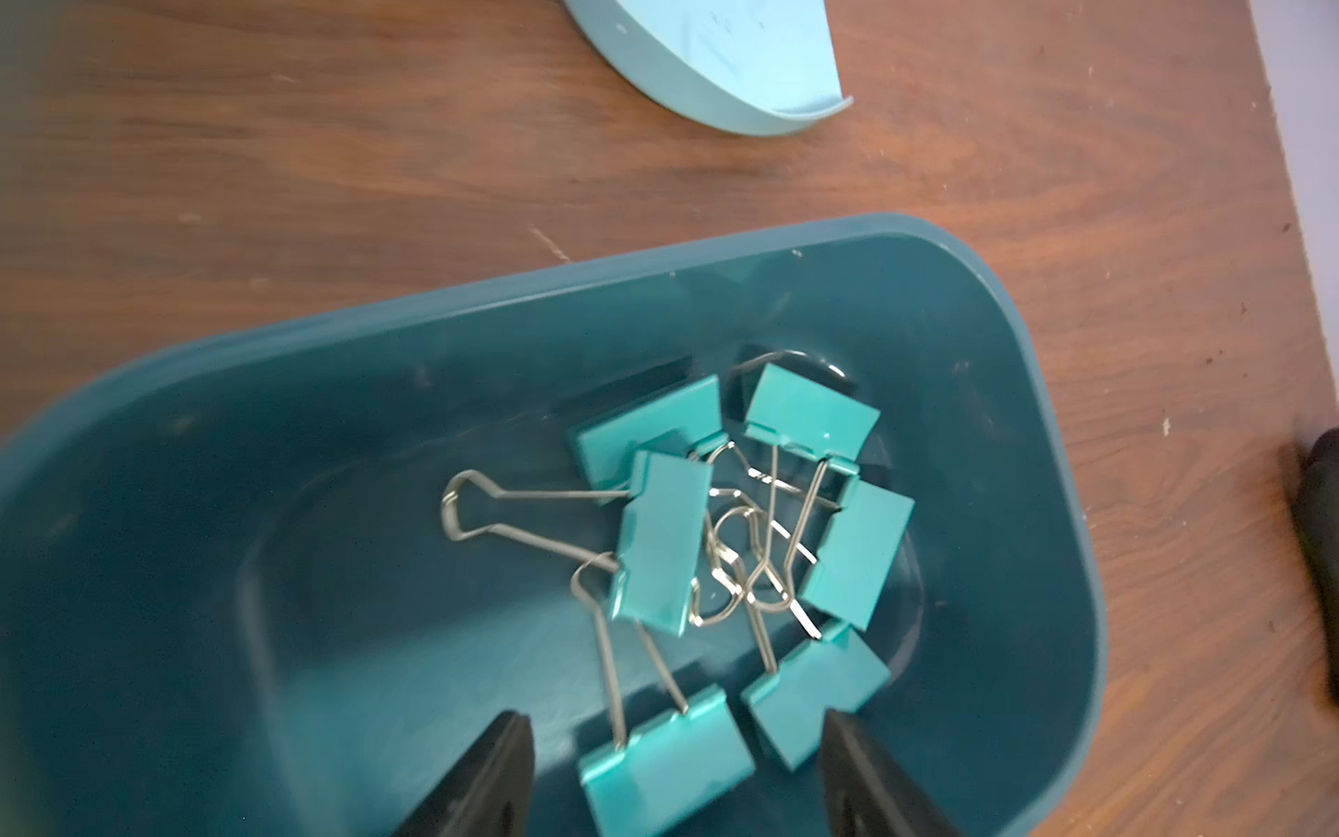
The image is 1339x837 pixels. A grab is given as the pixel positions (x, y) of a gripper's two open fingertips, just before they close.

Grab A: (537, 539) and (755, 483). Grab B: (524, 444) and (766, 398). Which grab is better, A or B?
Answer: A

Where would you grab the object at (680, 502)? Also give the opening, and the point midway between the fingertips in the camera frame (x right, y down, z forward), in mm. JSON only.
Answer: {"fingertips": [[537, 522], [778, 469]], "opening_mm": 89, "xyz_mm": [0, 16, 161]}

